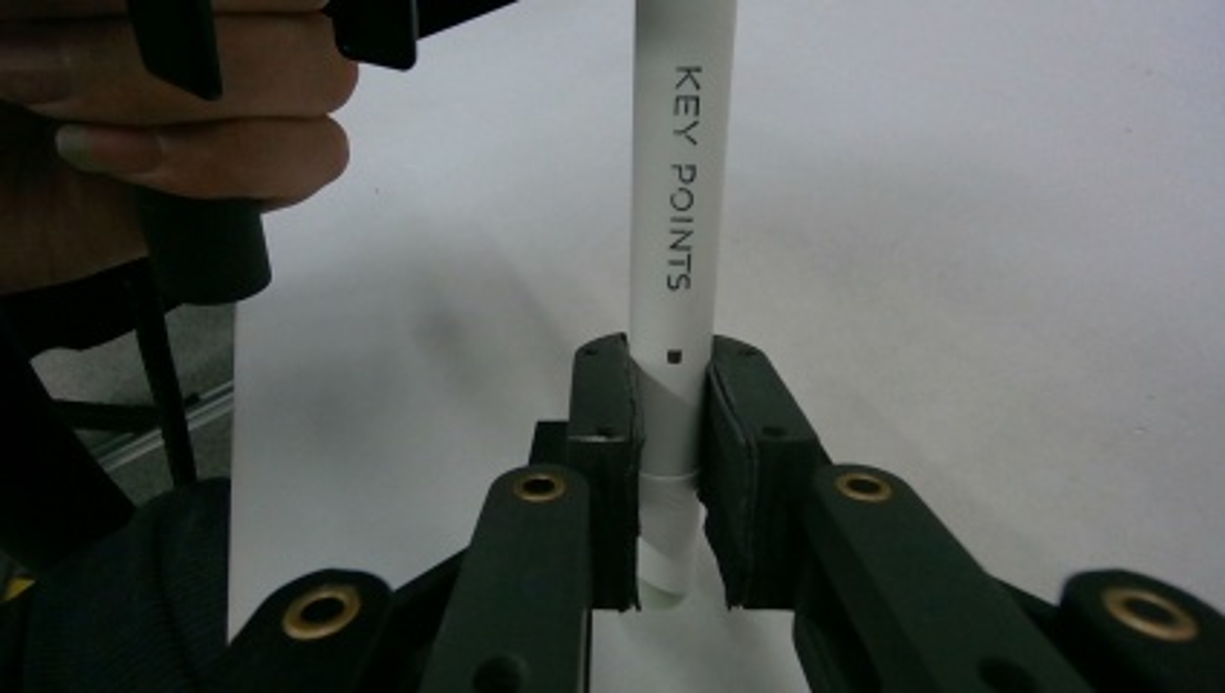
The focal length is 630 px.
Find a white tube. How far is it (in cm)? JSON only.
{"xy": [694, 125], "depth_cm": 6.9}
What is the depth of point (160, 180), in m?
0.150
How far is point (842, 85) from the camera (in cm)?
26.5
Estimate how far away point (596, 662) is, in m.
0.125
